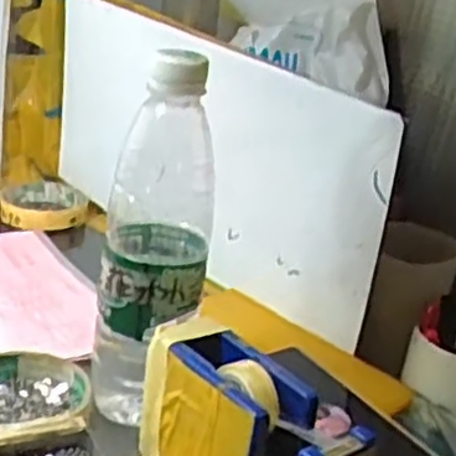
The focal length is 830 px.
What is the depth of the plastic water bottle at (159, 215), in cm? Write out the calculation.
Edges: (180, 50), (136, 427)
Actual size ≈ 22.7 cm
Apparent size = √((180 - 136)² + (427 - 50)²) = 380 px
Distance from the camera = focal length · actual size / apparent size = 830 · 22.7 / 380 = 49.6 cm
